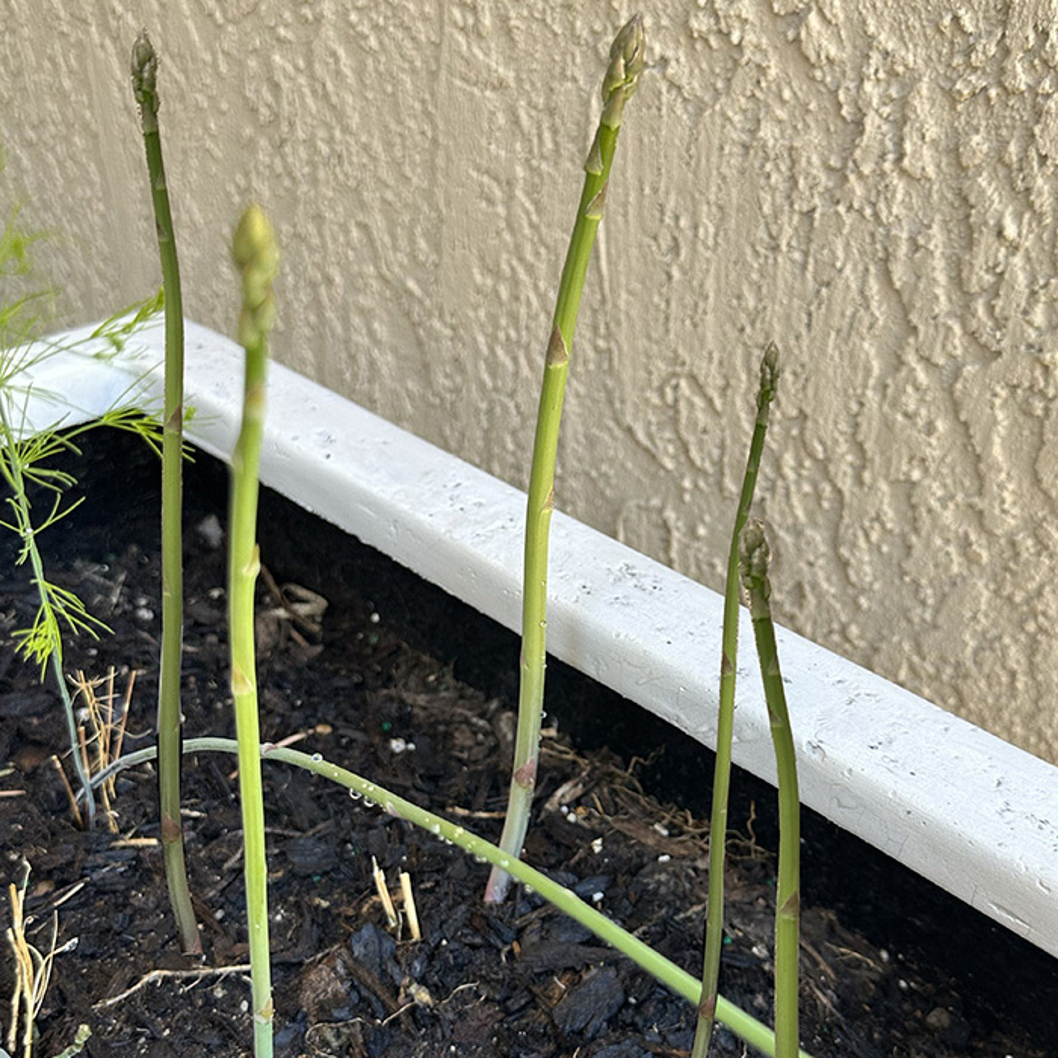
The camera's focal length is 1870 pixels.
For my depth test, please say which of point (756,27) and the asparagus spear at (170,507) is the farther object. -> point (756,27)
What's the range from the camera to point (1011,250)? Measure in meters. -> 0.606 m
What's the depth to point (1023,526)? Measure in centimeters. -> 64.7 cm
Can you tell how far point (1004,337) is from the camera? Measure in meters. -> 0.620 m
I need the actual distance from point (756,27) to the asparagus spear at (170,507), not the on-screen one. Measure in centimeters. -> 28.3 cm
